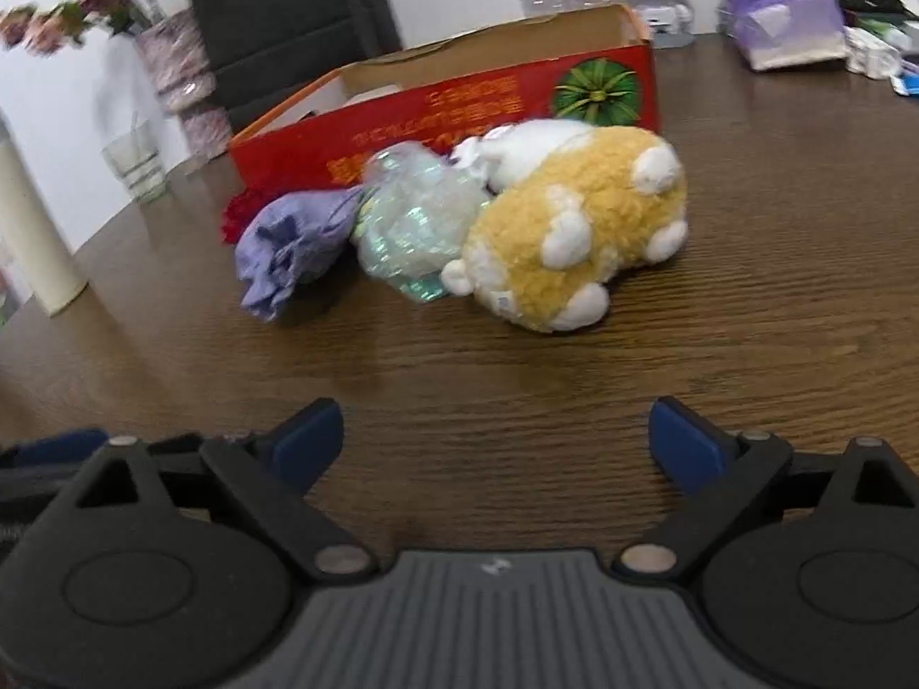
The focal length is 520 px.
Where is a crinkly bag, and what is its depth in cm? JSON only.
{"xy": [420, 226], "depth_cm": 21.9}
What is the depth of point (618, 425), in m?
0.164
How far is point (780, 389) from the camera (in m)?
0.155
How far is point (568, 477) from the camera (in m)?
0.153
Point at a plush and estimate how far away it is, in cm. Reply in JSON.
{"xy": [578, 240], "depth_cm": 17.9}
